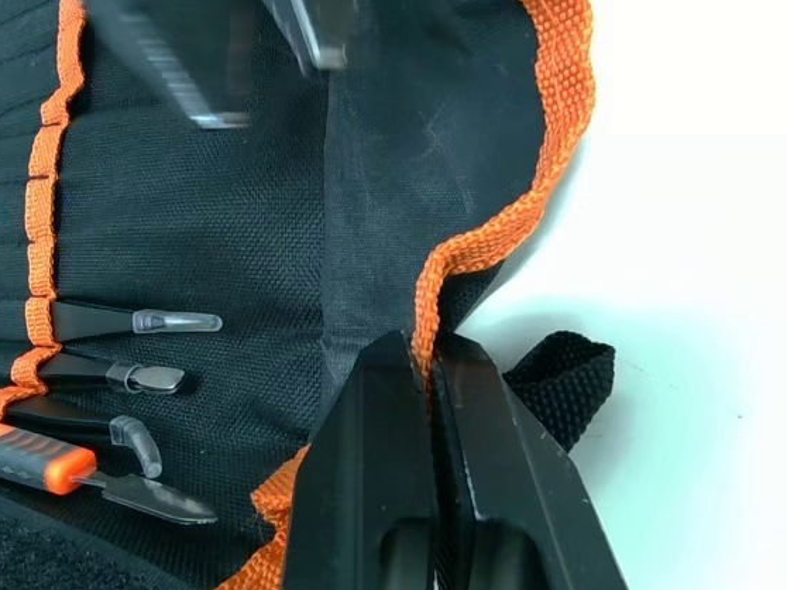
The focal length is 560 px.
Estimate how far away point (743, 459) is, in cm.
8.4
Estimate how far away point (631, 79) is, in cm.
9.5
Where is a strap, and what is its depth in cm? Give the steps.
Location: (566, 377)
Opposite edges: (538, 343), (599, 410)
Size in the image = √((599 - 538)² + (410 - 343)²) = 91 px
Physical size ≈ 1.4 cm
Depth = focal length × physical size / size in the image = 560 × 1.4 / 91 = 8.6 cm
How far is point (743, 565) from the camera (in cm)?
8.2
